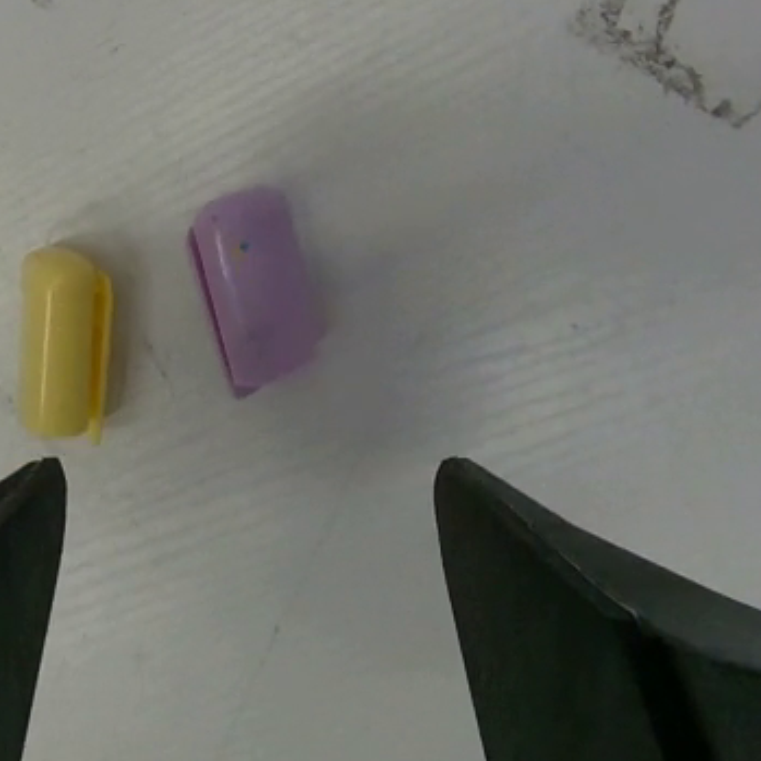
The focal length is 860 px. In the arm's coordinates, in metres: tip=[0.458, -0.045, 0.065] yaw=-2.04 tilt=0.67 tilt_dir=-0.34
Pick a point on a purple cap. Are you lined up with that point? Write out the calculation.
Purple cap: at (258, 288)
Going straight down, the gripper lands at: (269, 382)
Offset right in the picture ≈ -0.002 m
Offset up in the picture ≈ 0.020 m
Picture right, in the arm's axes = (cos(yaw), sin(yaw)) = (cos(-2.04), sin(-2.04)) = (-0.452, -0.892)
Picture up, in the arm's axes = (-sin(yaw), cos(yaw)) = (0.892, -0.452)
Move = offset right × picture right + offset up × picture up = -0.002 × (-0.452, -0.892) + 0.020 × (0.892, -0.452) = (0.019, -0.007) m
Target = tip + move = (0.458, -0.045) + (0.019, -0.007) = (0.477, -0.052) m
Distance to move = √(0.019² + (-0.007)²) = 0.02025 m
Lined up (within 0.02 m)? 0.02025 ≥ 0.02, so no
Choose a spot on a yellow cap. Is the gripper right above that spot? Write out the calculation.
Yellow cap: at (66, 341)
Going straight down, the gripper lands at: (269, 382)
Offset right in the picture ≈ -0.043 m
Offset up in the picture ≈ 0.008 m
Picture right, in the arm's axes = (cos(yaw), sin(yaw)) = (cos(-2.04), sin(-2.04)) = (-0.452, -0.892)
Picture up, in the arm's axes = (-sin(yaw), cos(yaw)) = (0.892, -0.452)
Move = offset right × picture right + offset up × picture up = -0.043 × (-0.452, -0.892) + 0.008 × (0.892, -0.452) = (0.027, 0.035) m
Target = tip + move = (0.458, -0.045) + (0.027, 0.035) = (0.485, -0.010) m
Distance to move = √(0.027² + 0.035²) = 0.044 m
Lined up (within 0.02 m)? 0.044 ≥ 0.02, so no
